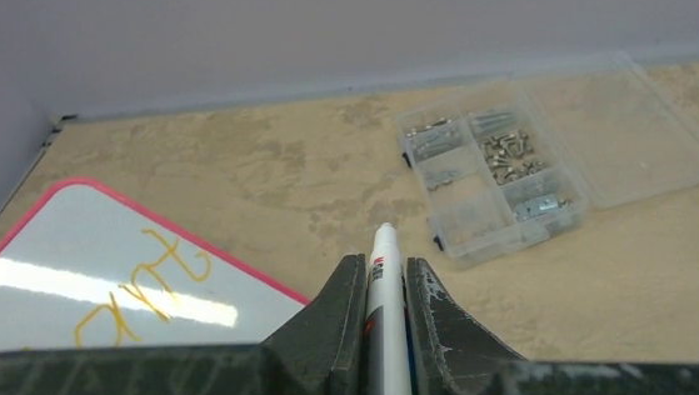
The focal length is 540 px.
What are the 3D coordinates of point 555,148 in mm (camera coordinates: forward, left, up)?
(536, -211, 50)

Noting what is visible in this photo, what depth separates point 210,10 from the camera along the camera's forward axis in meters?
0.687

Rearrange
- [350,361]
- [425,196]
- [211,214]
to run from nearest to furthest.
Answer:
[350,361] → [425,196] → [211,214]

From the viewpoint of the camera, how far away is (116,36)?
0.756 metres

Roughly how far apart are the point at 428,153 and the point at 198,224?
0.279 metres

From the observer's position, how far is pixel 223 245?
0.614m

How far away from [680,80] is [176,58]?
63.5cm

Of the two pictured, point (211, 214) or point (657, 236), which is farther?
point (211, 214)

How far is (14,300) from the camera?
42.1cm

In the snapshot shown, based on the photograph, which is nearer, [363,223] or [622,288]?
[622,288]

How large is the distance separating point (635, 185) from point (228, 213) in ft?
1.439

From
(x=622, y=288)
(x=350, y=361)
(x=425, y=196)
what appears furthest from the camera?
(x=425, y=196)

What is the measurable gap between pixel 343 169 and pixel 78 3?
0.421m

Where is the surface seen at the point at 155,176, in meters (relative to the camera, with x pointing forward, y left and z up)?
(0.729, 0.250, 0.027)

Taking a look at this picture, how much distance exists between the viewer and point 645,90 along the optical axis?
1.825 feet

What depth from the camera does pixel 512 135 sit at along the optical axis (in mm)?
572

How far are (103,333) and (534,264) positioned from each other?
0.356 m

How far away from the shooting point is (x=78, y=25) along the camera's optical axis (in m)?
0.755

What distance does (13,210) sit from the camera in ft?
2.586

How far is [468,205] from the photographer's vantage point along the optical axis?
51.3 centimetres

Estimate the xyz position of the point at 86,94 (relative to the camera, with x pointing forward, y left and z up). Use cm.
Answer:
(86.7, 40.3, 16.0)

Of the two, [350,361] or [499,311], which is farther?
[499,311]

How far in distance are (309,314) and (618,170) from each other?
48.8cm
